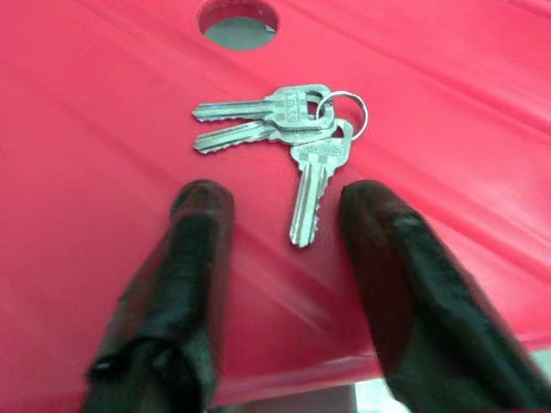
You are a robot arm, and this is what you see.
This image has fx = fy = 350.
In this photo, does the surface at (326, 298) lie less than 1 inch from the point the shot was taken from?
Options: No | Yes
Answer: No
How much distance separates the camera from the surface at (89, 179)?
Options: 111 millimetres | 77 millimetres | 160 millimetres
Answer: 111 millimetres
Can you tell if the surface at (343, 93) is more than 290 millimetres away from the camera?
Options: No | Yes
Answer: No
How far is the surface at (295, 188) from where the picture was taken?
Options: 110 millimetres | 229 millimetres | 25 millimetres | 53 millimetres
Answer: 110 millimetres
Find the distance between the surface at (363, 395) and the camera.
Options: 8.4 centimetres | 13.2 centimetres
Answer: 8.4 centimetres
